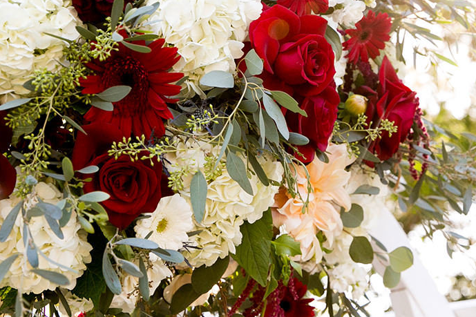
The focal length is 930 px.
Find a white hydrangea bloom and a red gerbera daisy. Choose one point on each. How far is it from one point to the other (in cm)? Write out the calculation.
White hydrangea bloom: at (203, 7), depth ≈ 73.9 cm
Red gerbera daisy: at (141, 95), depth ≈ 72.6 cm
Offset in the image plane ≈ 8.5 cm
Depth offset = 73.9 − 72.6 = 1.3 cm
Distance = √(offset in the image plane² + depth offset²) = √(8.5² + 1.3²) = 8.6 cm
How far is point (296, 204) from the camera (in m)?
0.841
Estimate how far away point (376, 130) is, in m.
0.875
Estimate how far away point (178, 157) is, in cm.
75.1
